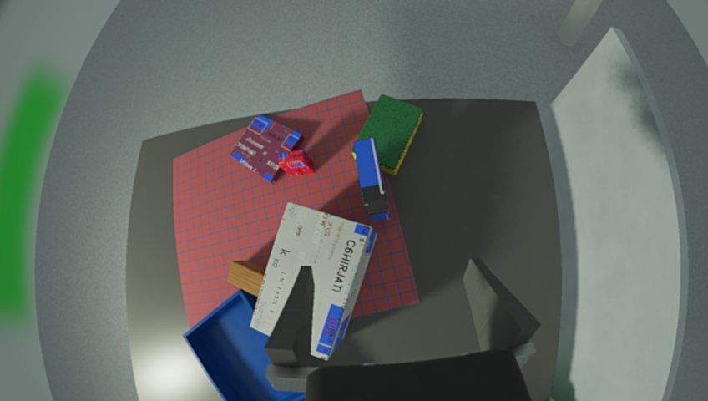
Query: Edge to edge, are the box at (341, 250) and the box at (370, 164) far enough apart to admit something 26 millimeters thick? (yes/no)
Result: no
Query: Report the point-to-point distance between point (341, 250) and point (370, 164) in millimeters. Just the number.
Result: 96
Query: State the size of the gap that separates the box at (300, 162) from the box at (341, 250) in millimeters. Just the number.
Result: 63
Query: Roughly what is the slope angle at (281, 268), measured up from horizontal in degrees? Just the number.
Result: 0
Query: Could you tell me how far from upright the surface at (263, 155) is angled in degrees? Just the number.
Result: 81
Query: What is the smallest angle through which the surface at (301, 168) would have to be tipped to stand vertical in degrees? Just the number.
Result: 0
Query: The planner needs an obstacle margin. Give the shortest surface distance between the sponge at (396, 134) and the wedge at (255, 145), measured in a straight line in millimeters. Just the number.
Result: 90
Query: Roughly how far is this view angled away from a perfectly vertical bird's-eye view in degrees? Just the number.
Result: 15
